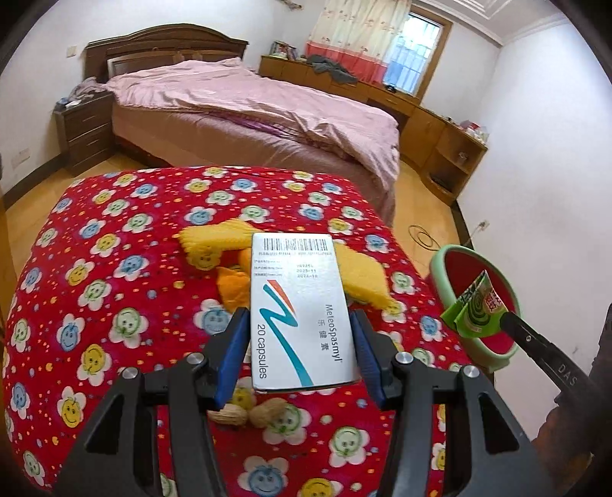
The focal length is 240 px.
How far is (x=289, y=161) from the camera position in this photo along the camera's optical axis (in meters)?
0.868

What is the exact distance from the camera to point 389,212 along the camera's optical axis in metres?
0.881

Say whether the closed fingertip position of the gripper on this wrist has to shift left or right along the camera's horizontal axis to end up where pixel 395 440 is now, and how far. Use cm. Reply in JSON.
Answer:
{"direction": "right", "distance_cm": 2.5}

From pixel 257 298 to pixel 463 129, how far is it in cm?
290.4

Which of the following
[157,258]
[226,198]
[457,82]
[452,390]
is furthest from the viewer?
[457,82]

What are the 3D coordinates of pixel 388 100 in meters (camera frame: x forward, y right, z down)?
(2.430, 1.096, -1.966)

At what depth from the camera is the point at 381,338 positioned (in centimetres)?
9.2

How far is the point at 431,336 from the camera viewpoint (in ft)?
0.801

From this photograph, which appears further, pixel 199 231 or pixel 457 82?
pixel 457 82

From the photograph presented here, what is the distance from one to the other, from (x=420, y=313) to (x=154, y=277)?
0.312 m

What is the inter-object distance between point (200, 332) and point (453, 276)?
1.551 feet

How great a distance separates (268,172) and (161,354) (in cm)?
34.2

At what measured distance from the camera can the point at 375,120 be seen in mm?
1408

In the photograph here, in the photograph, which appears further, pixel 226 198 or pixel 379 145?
pixel 379 145

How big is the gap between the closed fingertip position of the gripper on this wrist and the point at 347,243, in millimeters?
206

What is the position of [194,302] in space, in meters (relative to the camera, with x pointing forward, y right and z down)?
(0.203, -0.103, 0.047)

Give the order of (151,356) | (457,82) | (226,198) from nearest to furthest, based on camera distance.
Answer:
(151,356) → (226,198) → (457,82)

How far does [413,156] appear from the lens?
2601 mm

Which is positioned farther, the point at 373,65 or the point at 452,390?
the point at 373,65

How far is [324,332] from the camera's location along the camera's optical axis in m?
0.107

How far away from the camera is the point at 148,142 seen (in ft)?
3.478

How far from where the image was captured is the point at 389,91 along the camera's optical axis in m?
2.387

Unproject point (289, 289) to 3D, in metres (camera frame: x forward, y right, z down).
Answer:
(0.118, -0.007, 0.019)

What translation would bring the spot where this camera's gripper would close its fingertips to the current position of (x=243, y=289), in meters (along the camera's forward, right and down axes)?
(0.080, -0.055, -0.001)

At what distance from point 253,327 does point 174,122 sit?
4.106 feet

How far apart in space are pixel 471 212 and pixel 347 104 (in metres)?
1.414

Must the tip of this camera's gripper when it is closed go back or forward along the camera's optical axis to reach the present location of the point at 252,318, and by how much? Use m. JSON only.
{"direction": "back", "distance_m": 0.024}
